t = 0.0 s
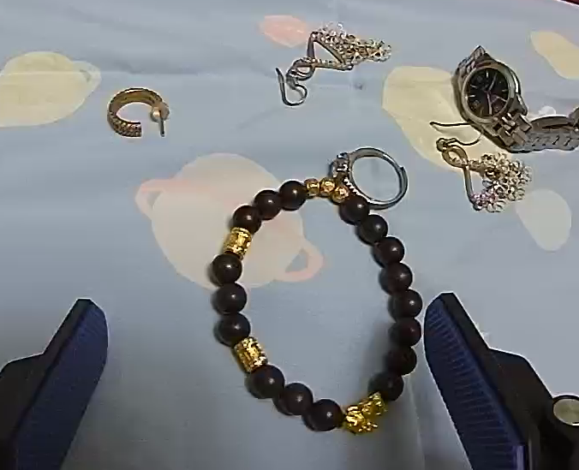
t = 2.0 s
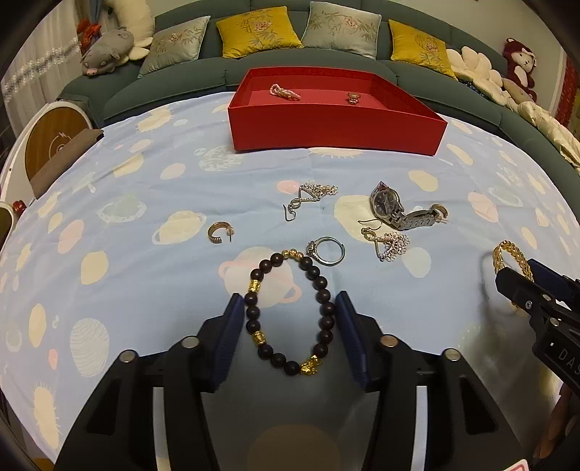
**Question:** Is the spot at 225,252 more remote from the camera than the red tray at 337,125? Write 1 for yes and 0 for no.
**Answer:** 0

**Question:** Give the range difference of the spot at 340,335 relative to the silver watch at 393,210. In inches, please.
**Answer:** -1.6 inches

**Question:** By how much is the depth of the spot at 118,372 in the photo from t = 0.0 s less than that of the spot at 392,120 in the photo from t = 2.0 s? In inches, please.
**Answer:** 2.7 inches

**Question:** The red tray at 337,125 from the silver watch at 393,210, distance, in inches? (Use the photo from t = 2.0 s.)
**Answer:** 4.1 inches

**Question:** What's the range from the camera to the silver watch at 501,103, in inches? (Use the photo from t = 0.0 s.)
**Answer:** 7.0 inches

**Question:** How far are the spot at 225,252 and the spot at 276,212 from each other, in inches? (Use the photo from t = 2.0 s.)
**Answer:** 1.9 inches

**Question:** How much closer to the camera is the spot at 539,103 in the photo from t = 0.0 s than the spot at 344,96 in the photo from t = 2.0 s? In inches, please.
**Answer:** 5.4 inches

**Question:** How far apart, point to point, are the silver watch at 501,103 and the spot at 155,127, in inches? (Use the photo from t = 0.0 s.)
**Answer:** 4.7 inches

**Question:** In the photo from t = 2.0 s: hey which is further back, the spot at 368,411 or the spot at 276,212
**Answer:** the spot at 276,212

